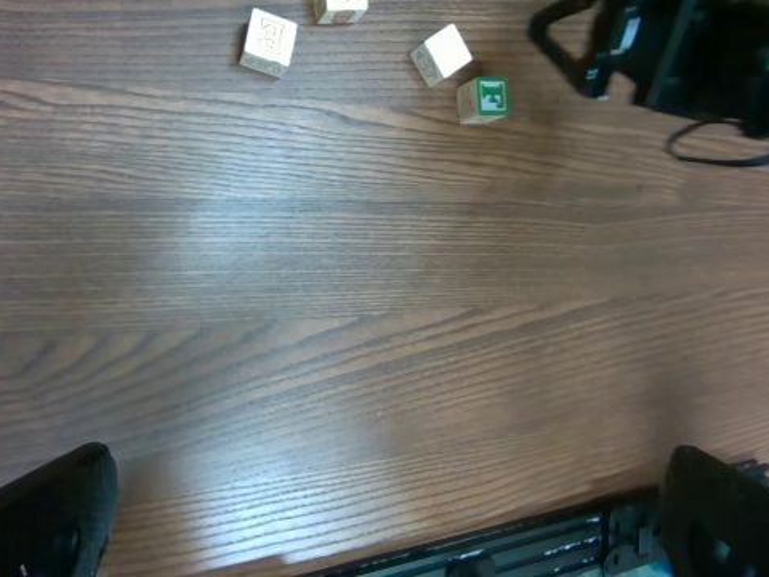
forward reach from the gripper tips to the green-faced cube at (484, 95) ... 35.6 cm.
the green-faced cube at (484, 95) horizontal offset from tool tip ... 8.0 cm to the right.
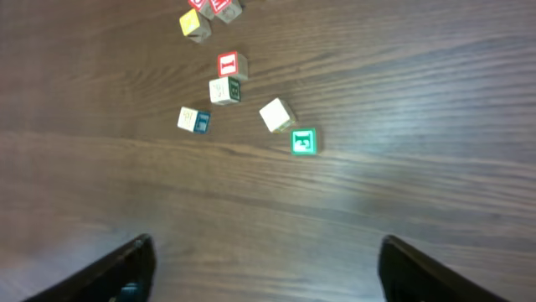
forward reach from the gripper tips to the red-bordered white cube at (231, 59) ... 29.9 cm.
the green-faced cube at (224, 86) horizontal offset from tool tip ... 5.7 cm to the left.
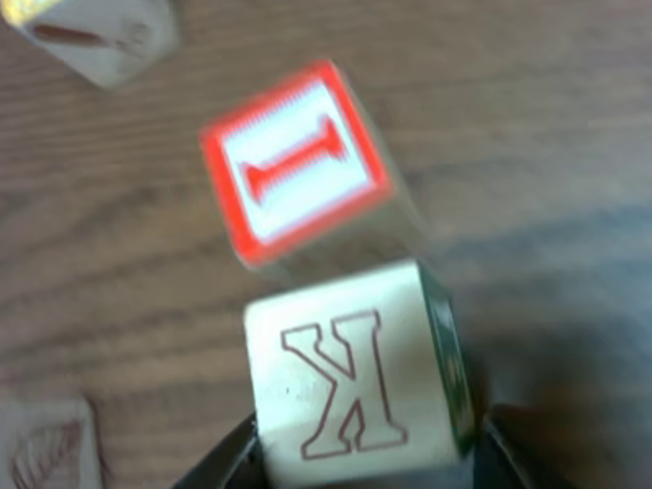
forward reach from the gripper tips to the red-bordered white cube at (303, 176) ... 1.7 cm.
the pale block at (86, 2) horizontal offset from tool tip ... 7.2 cm to the left.
